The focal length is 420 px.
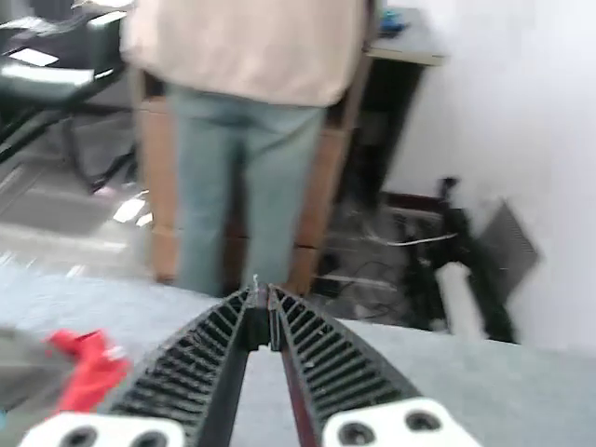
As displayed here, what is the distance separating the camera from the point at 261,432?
1.335ft

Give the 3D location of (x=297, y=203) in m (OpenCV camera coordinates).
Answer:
(0.000, -0.048, 0.881)

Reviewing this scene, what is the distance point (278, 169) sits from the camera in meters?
0.805

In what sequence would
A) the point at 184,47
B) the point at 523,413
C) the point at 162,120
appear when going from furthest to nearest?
the point at 162,120 > the point at 184,47 > the point at 523,413

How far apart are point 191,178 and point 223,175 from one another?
0.207ft

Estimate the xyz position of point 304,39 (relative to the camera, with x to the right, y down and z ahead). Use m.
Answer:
(0.010, -0.279, 0.631)

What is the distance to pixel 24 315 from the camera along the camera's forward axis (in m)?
0.506

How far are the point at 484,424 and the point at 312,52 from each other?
541 millimetres

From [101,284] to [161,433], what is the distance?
534 millimetres

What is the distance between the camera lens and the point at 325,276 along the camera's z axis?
4.661 ft

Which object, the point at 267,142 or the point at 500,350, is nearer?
the point at 500,350

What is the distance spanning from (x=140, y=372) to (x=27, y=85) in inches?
57.58

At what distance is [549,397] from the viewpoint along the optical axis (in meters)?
0.442

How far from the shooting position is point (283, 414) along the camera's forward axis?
424 millimetres

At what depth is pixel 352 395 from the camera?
0.085 metres

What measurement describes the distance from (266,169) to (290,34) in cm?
25.6

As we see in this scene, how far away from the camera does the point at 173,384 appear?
8.9 cm

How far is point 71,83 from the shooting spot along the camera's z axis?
4.172 feet

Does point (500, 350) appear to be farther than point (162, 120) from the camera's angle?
No

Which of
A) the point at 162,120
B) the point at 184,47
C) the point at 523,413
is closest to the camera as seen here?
the point at 523,413

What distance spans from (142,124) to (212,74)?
1.161ft

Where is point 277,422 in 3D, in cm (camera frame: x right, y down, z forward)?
(-2.0, 19.3, 41.6)

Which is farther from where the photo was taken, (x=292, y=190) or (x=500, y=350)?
(x=292, y=190)
